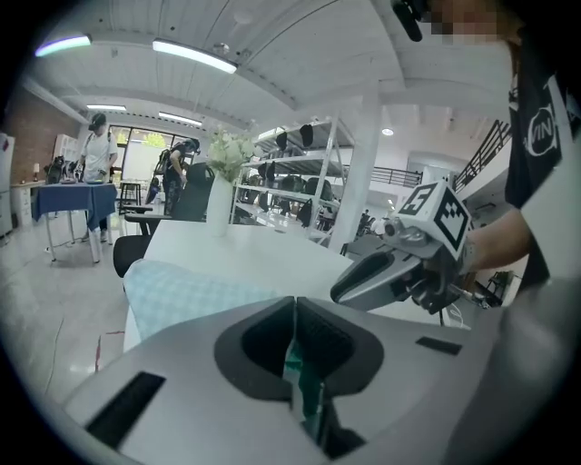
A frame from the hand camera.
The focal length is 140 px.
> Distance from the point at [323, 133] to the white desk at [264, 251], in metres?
about 1.704m
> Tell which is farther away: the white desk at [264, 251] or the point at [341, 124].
the point at [341, 124]
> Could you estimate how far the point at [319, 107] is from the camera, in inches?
about 73.5in
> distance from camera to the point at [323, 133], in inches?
about 57.2in
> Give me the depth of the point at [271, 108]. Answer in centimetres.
about 240.5cm
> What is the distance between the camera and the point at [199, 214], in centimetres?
about 78.3cm
